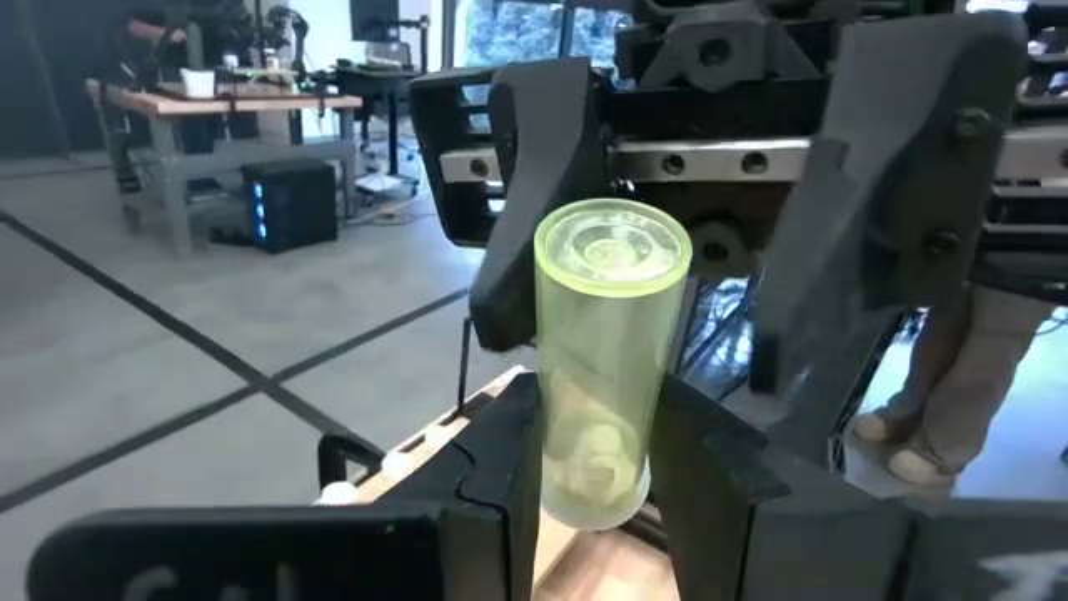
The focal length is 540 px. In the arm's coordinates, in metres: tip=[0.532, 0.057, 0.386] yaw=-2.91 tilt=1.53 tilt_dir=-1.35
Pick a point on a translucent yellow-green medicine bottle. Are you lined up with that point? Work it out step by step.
Translucent yellow-green medicine bottle: pixel (609, 349)
Where the gripper would land if it went straight down: (589, 400)
Error right in the image: about -0.003 m
Error up in the image: about -0.021 m (measured parallel to the ground, though from here the point appears above the landing spot)
Image right, in the arm's axes = (cos(yaw), sin(yaw)) = (cos(-2.91), sin(-2.91)) = (-0.973, -0.230)
Image up, in the arm's axes = (-sin(yaw), cos(yaw)) = (0.230, -0.973)
Move = error right * image right + error up * image up = -0.003 * (-0.973, -0.230) + (-0.021) * (0.230, -0.973) = (-0.002, 0.021) m
Goal = tip + move = (0.532, 0.057) + (-0.002, 0.021) = (0.530, 0.078) m
Length of the move = sqrt((-0.002)^2 + 0.021^2) = 0.021 m
Lined up (within 0.02 m)? 0.021 >= 0.02, so no
